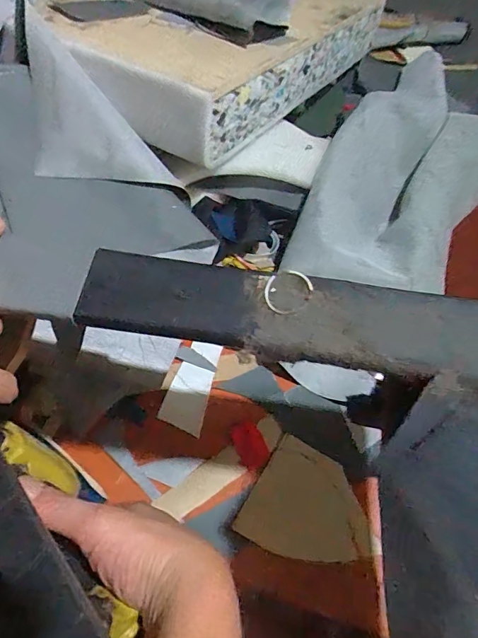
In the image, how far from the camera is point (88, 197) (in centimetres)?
54.1

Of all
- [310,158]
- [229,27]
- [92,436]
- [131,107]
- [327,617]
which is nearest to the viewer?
[327,617]

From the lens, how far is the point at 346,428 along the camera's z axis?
50.5 centimetres

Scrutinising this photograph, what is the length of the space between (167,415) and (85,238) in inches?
9.71

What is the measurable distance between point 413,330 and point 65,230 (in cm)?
44.8

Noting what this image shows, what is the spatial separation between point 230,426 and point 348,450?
13.5 centimetres

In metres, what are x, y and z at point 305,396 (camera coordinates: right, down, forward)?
(0.081, 0.094, 0.534)

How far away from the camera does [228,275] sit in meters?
0.273

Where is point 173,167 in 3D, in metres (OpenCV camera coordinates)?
(-0.087, -0.200, 0.584)

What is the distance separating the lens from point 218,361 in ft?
1.776

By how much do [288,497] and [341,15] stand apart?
778 millimetres

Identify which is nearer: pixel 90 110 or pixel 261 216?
pixel 90 110

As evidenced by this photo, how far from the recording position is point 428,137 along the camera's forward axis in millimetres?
722

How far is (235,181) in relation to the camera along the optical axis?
622 mm

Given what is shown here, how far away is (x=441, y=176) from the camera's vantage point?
697 mm

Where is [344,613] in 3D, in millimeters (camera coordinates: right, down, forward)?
(98, 274, 410)

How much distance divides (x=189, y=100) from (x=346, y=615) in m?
0.551

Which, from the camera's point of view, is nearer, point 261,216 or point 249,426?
point 249,426

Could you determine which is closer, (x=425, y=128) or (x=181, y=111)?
(x=181, y=111)

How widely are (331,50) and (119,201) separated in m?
0.469

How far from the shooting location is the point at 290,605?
418 mm

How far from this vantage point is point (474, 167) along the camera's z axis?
2.230ft

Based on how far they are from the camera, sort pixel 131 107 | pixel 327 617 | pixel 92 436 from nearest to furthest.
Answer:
pixel 327 617 < pixel 92 436 < pixel 131 107
